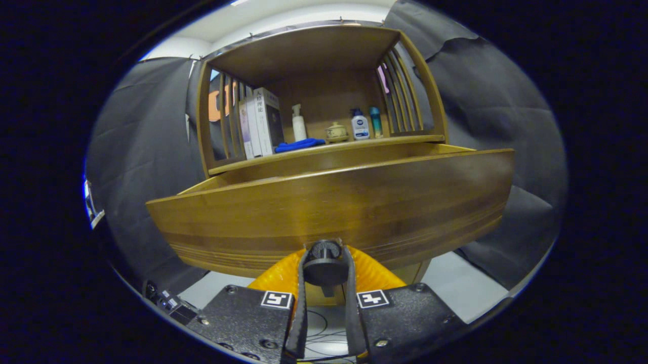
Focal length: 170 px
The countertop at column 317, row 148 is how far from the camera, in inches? Roughly 11.6 inches from the viewpoint.
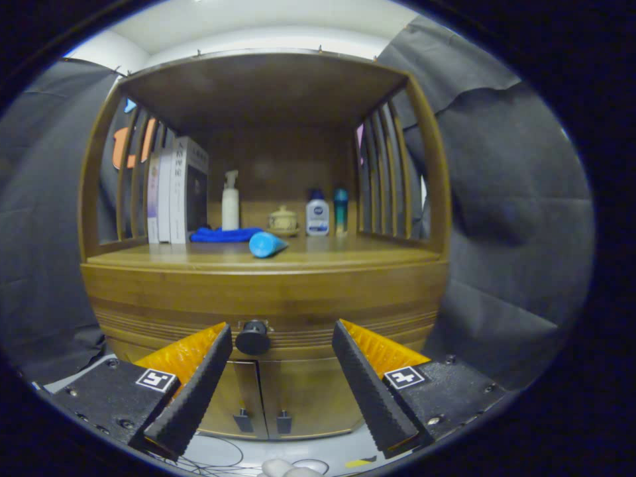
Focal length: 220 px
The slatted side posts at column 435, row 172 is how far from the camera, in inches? Roughly 11.2 inches from the viewpoint.
